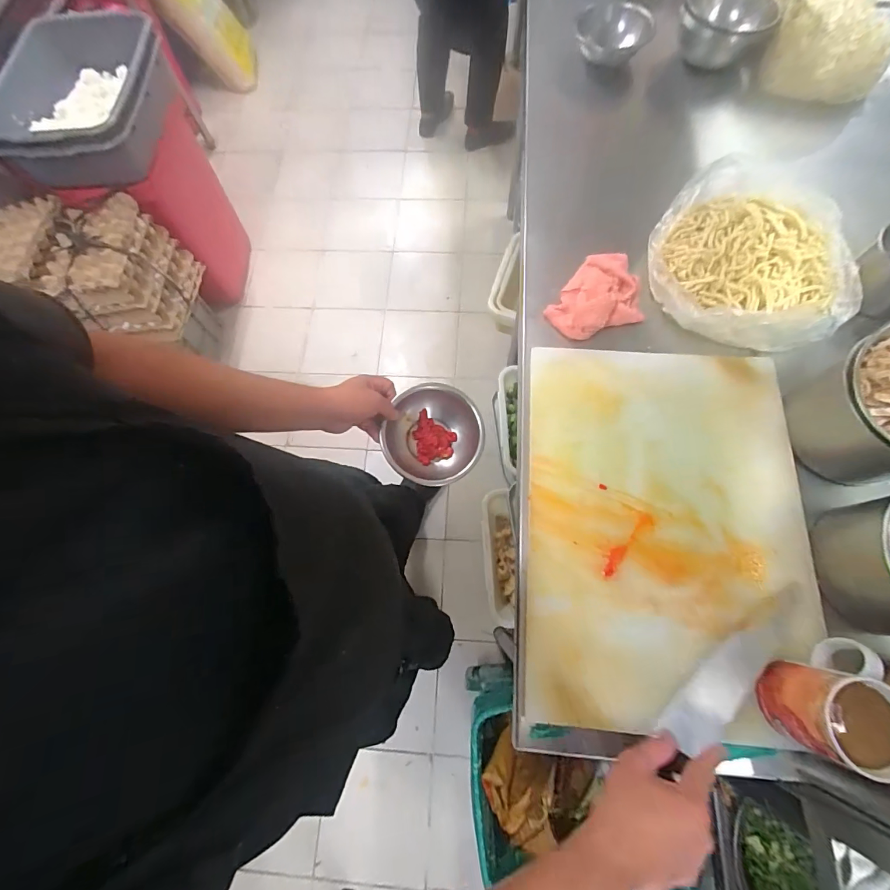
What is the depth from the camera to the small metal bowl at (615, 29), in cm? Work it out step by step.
Edges: (575, 33), (654, 33)
True span across the line of sight ≈ 16.7 cm
Span in the image = 654 - 575 = 79 px
Focal length ≈ 410 px
Depth = focal length × true span / span in the image = 410 × 16.7 / 79 = 86.7 cm
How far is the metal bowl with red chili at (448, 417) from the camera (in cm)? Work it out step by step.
Edges: (379, 436), (485, 436)
True span across the line of sight ≈ 16.5 cm
Span in the image = 485 - 379 = 106 px
Depth = focal length × true span / span in the image = 410 × 16.5 / 106 = 63.8 cm
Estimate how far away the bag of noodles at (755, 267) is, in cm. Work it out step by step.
Edges: (646, 264), (856, 264)
True span across the line of sight ≈ 31.6 cm
Span in the image = 856 - 646 = 210 px
Depth = focal length × true span / span in the image = 410 × 31.6 / 210 = 61.7 cm
